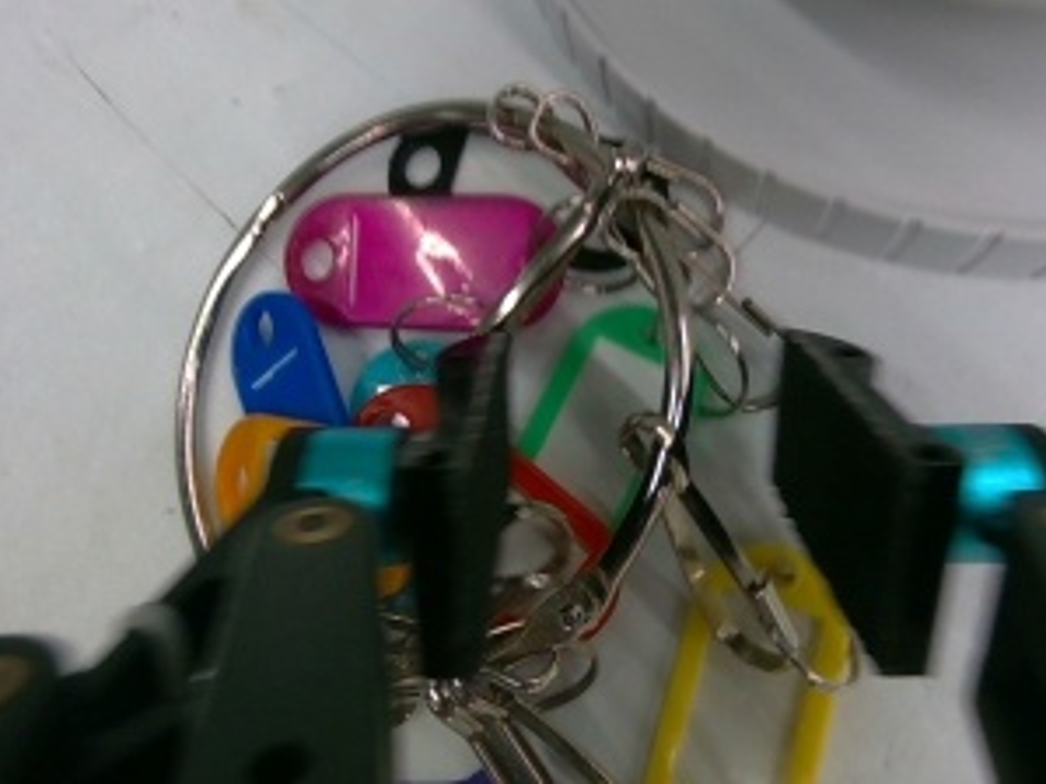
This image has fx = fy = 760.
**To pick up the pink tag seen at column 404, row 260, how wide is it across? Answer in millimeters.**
21 mm

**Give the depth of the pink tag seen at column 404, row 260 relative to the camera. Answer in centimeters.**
I'd estimate 12.0 cm.

